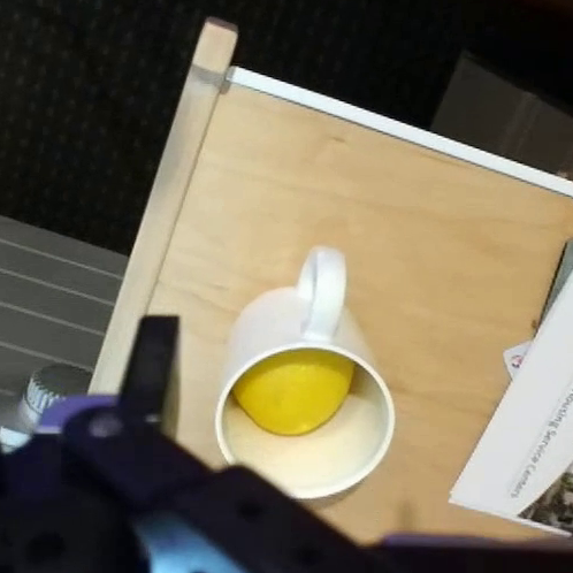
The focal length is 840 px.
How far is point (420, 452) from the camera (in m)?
0.565
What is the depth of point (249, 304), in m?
0.528
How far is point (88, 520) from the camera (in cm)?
11.3
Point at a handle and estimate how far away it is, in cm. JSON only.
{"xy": [322, 276], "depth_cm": 44.7}
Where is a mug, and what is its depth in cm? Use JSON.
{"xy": [316, 463], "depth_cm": 48.0}
